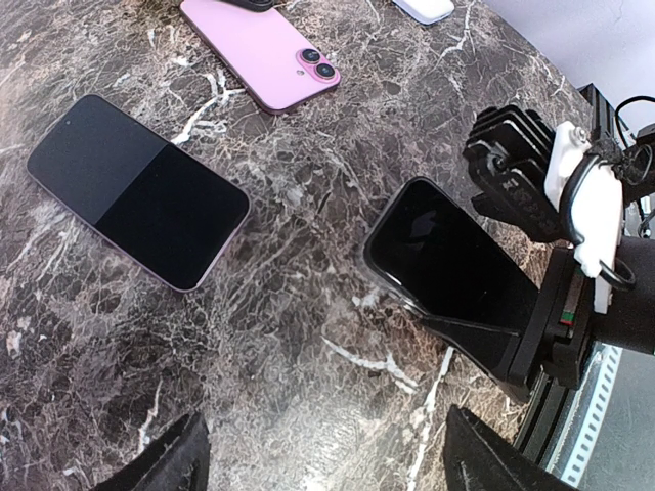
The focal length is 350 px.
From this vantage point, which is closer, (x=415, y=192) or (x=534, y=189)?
(x=534, y=189)

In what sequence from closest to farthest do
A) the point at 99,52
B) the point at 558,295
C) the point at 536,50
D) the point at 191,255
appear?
1. the point at 558,295
2. the point at 191,255
3. the point at 99,52
4. the point at 536,50

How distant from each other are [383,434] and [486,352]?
0.091 meters

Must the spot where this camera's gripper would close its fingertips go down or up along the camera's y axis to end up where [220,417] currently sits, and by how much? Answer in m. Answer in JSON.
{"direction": "down", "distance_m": 0.041}

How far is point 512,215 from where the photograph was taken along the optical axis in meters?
0.116

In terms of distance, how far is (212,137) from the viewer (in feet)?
0.705

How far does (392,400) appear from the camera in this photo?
0.202 m

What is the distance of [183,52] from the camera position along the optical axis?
0.741 ft

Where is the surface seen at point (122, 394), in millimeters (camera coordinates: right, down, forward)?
(-109, 82, 162)

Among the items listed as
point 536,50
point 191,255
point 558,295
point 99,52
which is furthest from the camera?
point 536,50

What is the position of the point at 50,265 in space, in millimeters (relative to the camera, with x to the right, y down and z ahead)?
(-160, 11, 167)

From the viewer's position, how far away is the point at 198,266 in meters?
0.186

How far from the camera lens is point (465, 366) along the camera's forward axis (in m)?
0.222

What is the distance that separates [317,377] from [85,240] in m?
0.160

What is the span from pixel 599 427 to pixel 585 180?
316 mm

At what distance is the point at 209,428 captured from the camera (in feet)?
0.561

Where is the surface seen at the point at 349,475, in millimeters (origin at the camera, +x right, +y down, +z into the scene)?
(19, 139, 183)

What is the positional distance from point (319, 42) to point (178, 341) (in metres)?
0.252

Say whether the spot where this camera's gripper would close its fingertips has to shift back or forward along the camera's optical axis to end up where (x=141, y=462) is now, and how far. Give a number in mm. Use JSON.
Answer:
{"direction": "back", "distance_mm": 30}

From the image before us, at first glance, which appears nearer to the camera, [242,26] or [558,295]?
[558,295]

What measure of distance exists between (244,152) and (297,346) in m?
0.125

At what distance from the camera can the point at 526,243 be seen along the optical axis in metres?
0.266

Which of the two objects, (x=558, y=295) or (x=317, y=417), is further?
(x=317, y=417)

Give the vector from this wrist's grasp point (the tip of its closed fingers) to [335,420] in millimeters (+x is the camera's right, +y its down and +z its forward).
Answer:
(7, 49, 98)

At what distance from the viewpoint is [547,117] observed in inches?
13.06

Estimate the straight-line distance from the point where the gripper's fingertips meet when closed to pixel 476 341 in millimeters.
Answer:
99

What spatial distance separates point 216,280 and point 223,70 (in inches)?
6.09
